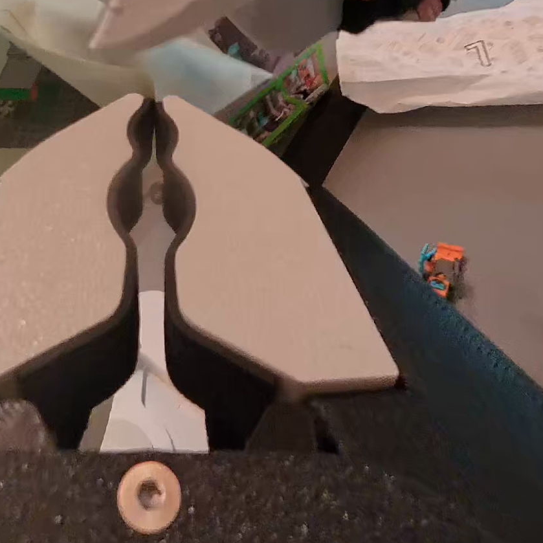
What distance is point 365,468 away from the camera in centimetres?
6.2

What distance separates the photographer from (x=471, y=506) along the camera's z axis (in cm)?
6.6

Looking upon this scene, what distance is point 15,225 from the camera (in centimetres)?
7.9

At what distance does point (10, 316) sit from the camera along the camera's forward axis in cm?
6.8

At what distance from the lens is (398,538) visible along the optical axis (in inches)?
2.29

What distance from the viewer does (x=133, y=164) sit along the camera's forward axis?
0.094 meters

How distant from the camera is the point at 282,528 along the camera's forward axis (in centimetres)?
5.6

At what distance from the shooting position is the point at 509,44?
511mm
